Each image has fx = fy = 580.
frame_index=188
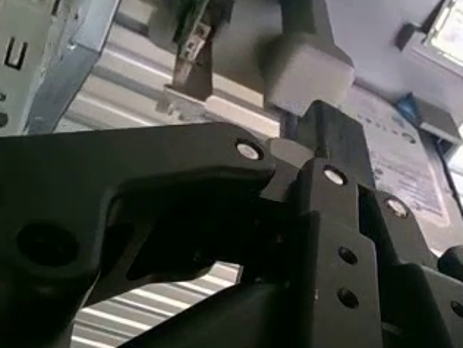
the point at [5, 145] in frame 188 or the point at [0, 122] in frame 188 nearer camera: The point at [5, 145] in frame 188.
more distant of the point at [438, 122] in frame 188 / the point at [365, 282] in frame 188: The point at [438, 122] in frame 188.
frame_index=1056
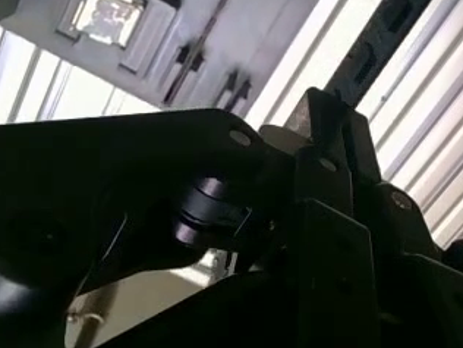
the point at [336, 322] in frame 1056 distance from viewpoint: 7.3 cm.
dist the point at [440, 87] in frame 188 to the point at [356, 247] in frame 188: 30.7 cm.
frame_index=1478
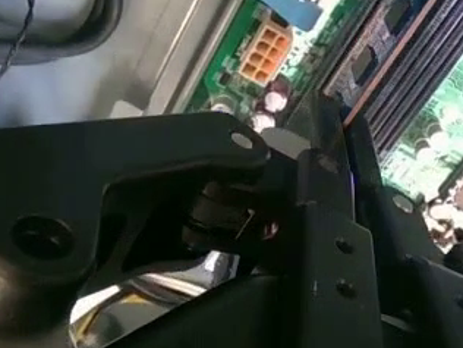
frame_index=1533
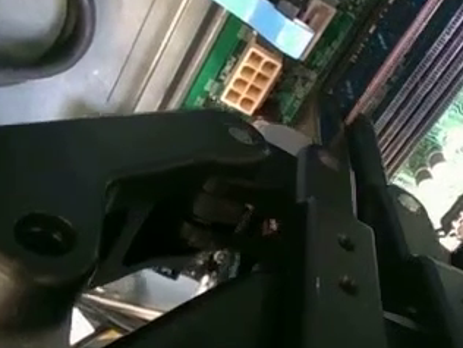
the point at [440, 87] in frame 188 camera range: 36.9 cm.
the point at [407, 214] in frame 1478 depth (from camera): 12.0 cm.
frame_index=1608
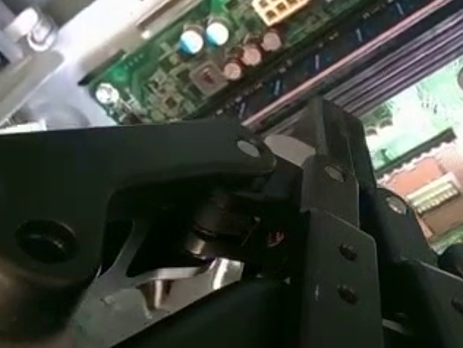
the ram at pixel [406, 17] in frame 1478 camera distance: 17.0 cm.
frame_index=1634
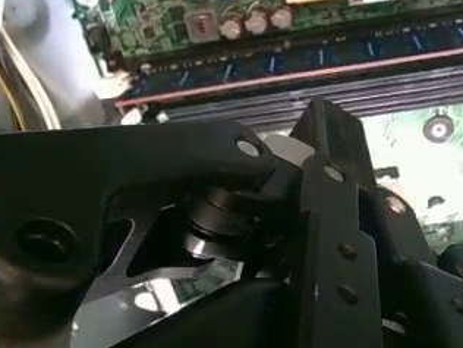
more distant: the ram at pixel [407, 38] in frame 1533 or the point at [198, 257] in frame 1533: The ram at pixel [407, 38] in frame 1533.
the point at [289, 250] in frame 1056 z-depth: 8.9 cm.
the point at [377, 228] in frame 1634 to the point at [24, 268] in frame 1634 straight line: 6.8 cm.
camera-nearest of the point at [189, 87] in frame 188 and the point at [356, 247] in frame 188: The point at [356, 247] in frame 188.
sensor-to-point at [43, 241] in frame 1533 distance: 7.4 cm.
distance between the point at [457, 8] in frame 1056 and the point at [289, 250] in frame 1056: 31.5 cm.
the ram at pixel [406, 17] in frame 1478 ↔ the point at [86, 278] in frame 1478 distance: 13.4 cm.
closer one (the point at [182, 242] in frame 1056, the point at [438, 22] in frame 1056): The point at [182, 242] in frame 1056.
